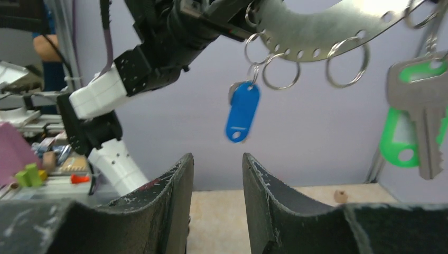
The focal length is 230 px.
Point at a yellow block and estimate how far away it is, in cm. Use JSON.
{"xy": [42, 173], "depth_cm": 75.2}
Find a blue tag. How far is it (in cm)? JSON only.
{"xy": [246, 94], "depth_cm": 17.0}
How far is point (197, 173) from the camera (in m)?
0.80
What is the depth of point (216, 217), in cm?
66.3
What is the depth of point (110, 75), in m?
0.35
